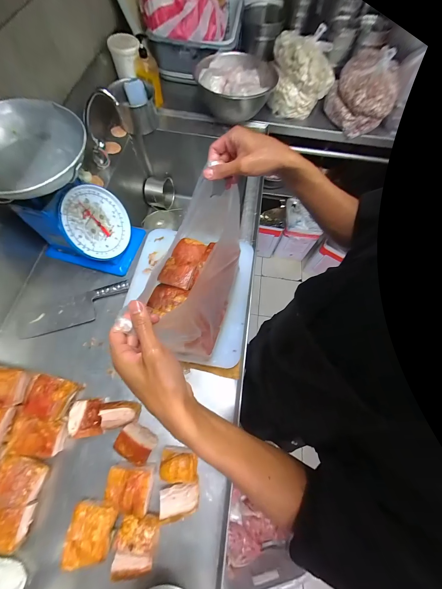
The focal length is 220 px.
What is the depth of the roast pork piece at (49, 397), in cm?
53.3
